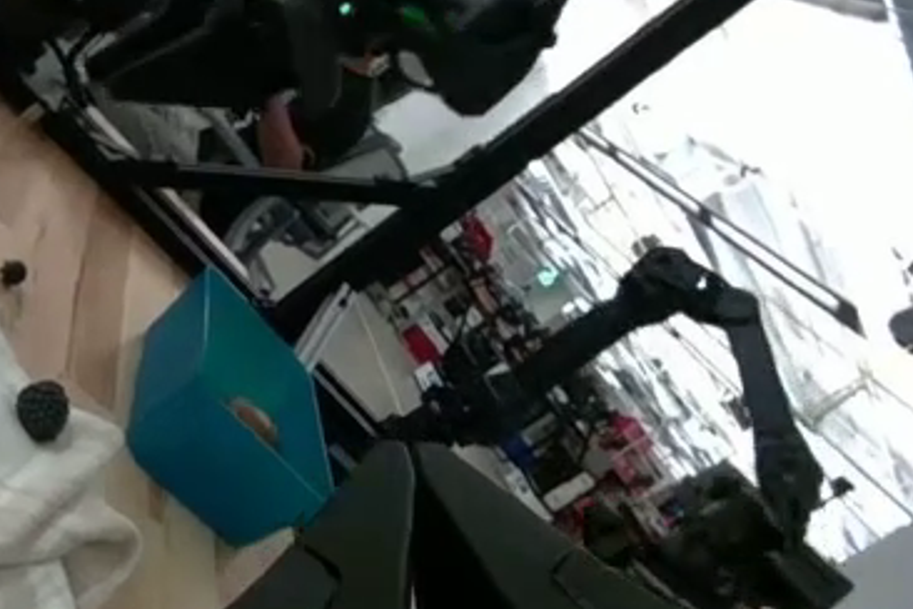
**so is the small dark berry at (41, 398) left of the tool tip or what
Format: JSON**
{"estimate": true}

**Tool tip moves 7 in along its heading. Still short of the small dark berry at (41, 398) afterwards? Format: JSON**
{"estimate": true}

